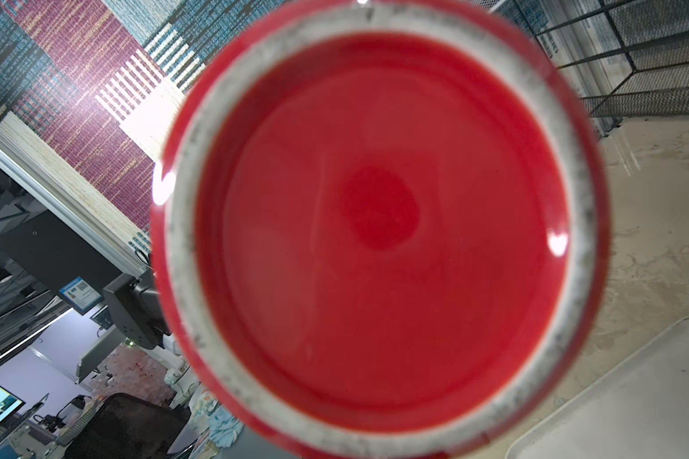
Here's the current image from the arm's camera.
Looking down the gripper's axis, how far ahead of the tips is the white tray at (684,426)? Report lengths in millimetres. That'd be 103 millimetres.
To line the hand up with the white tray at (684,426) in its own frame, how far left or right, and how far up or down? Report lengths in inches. The gripper should go 11.0 inches to the right and 6.8 inches down.
